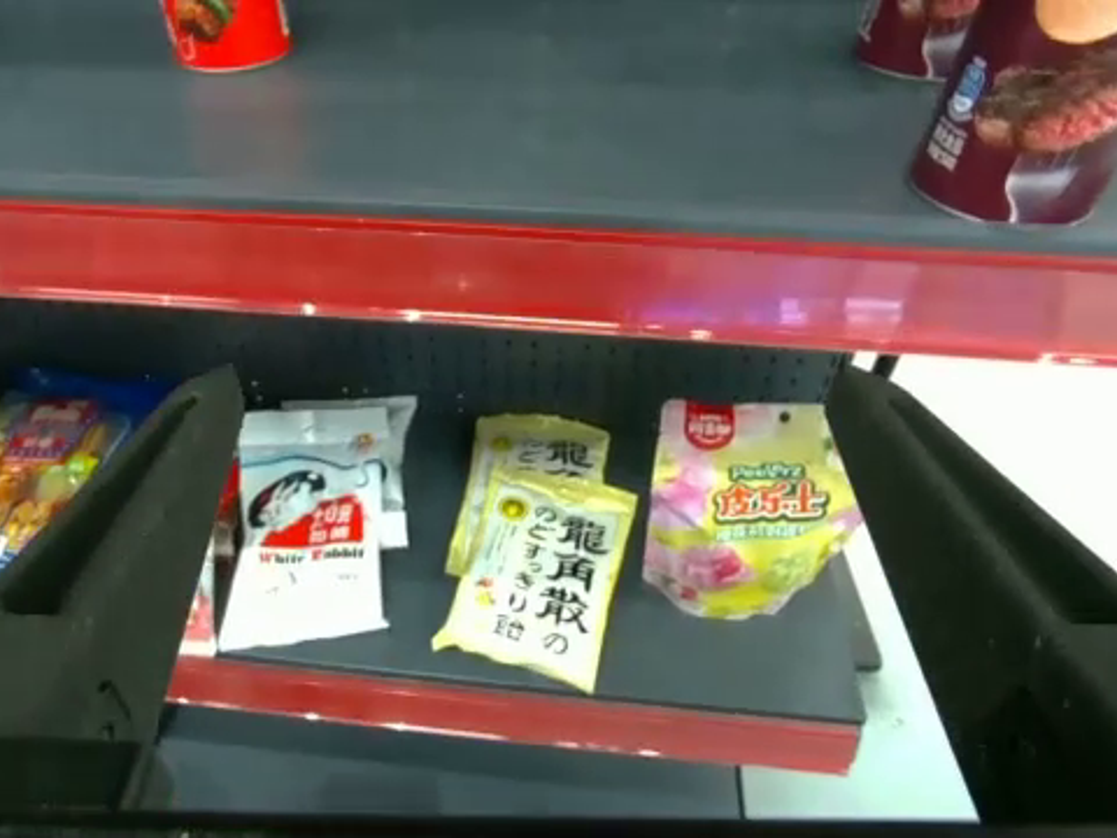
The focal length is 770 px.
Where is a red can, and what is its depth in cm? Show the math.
Pixel: (245, 45)
Edges: (171, 36), (289, 36)
Size in the image = 289 - 171 = 118 px
Real size ≈ 6.2 cm
Distance from the camera = focal length × real size / size in the image = 770 × 6.2 / 118 = 40.5 cm
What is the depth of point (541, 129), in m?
0.36
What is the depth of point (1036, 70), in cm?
25.9
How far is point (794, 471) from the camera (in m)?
0.55
